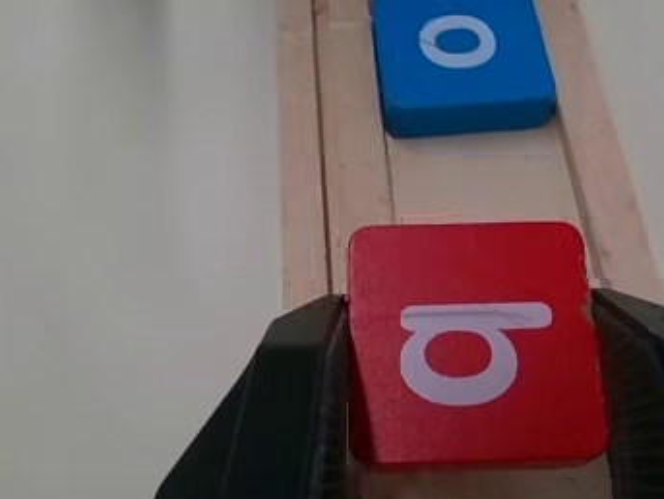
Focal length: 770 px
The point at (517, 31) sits 5.1 inches from the camera.
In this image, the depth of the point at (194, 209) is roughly 5.4 inches.
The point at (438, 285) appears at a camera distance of 3.8 inches.
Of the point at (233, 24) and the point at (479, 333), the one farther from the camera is the point at (233, 24).
